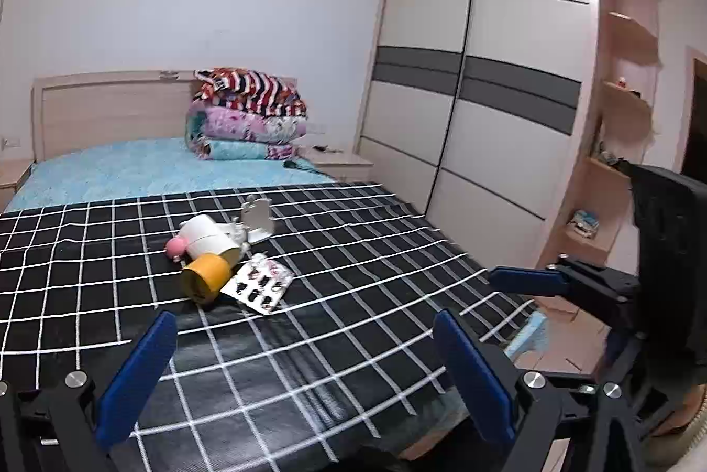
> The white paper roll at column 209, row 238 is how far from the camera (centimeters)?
about 40.5 cm
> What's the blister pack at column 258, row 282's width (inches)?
about 2.5 in
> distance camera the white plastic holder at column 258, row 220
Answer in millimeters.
about 486 mm
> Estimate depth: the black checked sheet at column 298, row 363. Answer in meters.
about 0.297 m
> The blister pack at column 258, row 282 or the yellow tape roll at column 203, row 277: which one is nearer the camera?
the yellow tape roll
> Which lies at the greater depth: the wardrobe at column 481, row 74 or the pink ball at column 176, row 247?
the wardrobe
